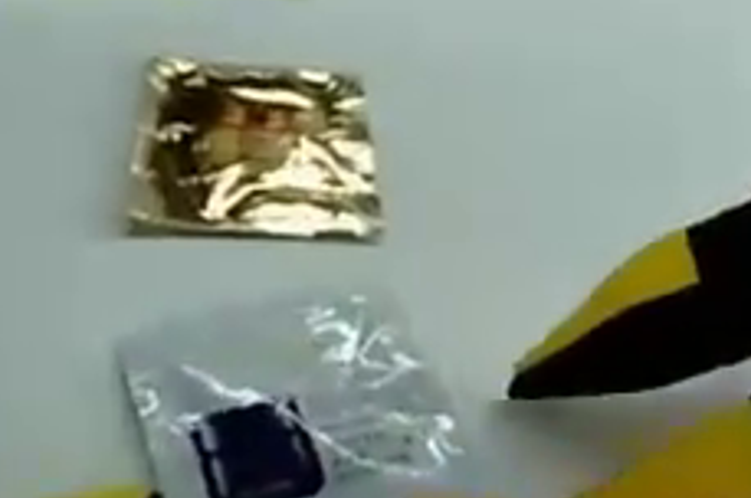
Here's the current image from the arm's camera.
Hey, how wide's the gold foil packet in inches?
About 2.5 inches.
What's the range from the camera to the white table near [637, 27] in inches?
About 10.3 inches.
Q: distance between the gold foil packet near [260, 142] and the dark blue label near [283, 447] in inches?
About 3.3 inches.
